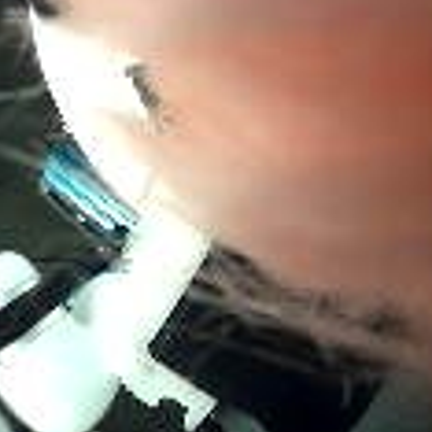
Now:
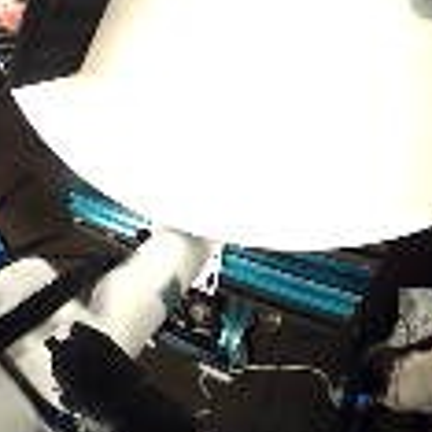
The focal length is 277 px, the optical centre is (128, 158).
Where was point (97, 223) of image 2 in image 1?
[68, 199]
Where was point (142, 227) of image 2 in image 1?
[122, 222]
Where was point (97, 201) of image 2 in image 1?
[77, 175]
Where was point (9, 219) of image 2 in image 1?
out of view
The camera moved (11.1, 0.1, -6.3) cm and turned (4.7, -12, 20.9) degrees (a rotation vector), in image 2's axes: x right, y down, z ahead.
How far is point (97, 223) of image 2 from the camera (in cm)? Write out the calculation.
Same point in image 1: (68, 199)
Lens distortion: small
With the camera's turn undone = (68, 199) rotated by (-4.7, 12, -20.9) degrees = (148, 230)
Shift in x = 148 - 97 = 51 px
Pixels from centre = 148 - 128 = 20 px
Depth = (focal length * move right - pixels from centre * move ahead) / shift = (277 * 11.1 - 20 * (-6.3)) / 51 = (3074.7 - (-126)) / 51 = 3200.7 / 51 = 62.8 cm
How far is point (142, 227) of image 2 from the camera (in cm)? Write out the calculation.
Same point in image 1: (122, 222)
Lens distortion: small
With the camera's turn undone = (122, 222) rotated by (-4.7, 12, -20.9) degrees = (209, 235)
Shift in x = 209 - 142 = 67 px
Pixels from centre = 209 - 128 = 81 px
Depth = (focal length * move right - pixels from centre * move ahead) / shift = (277 * 11.1 - 81 * (-6.3)) / 67 = (3074.7 - (-510.3)) / 67 = 3585 / 67 = 53.5 cm
